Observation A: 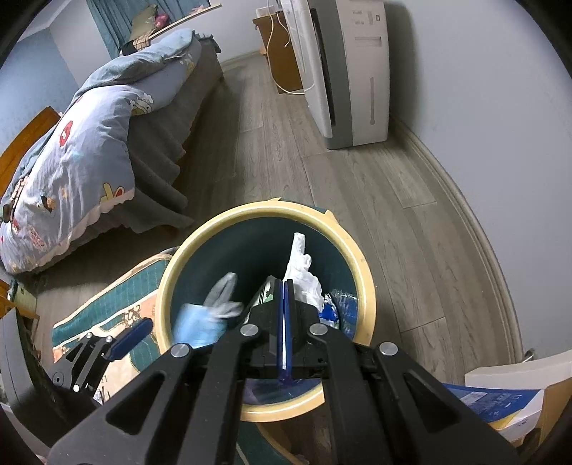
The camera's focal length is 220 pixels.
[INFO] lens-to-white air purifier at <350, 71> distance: 47.2 centimetres.
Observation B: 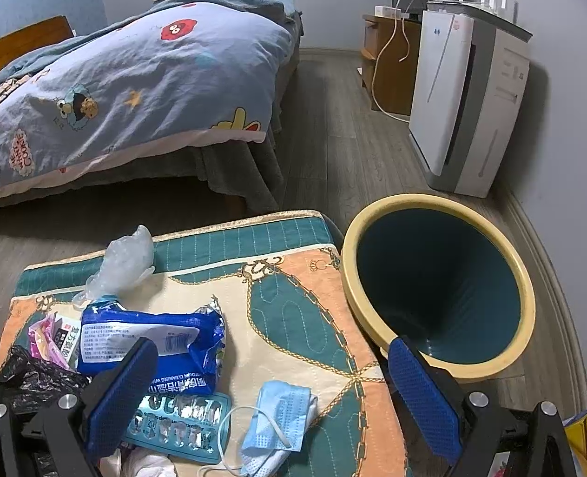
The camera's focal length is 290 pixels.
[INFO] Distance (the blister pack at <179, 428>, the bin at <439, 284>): 43.4 centimetres.
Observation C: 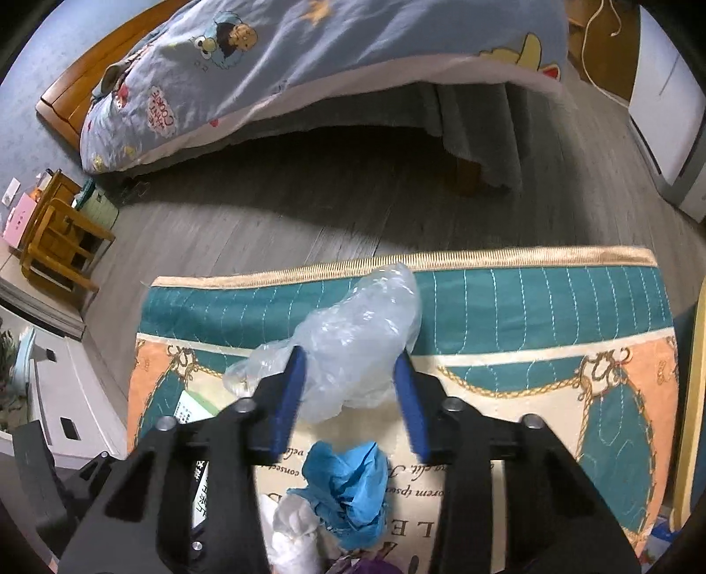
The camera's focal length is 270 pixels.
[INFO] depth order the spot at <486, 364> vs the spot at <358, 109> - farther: The spot at <358, 109>.
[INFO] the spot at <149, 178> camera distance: 100.5 centimetres.
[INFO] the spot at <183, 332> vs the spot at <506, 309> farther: The spot at <183, 332>.
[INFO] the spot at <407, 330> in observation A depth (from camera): 37.8 centimetres.
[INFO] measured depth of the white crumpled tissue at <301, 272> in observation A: 13.5 centimetres.
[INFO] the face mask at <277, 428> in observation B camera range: 18.0 centimetres.
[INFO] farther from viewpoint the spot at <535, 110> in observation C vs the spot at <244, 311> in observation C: The spot at <535, 110> in observation C.
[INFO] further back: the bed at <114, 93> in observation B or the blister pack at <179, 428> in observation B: The bed.
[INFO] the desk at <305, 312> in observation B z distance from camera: 28.8 centimetres.
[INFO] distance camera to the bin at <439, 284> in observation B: 43.7 centimetres.
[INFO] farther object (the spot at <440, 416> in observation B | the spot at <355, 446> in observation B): The spot at <355, 446> in observation B.
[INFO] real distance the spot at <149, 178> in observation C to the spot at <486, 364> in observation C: 151.1 centimetres.
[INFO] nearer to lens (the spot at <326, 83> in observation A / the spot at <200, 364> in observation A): The spot at <200, 364> in observation A.
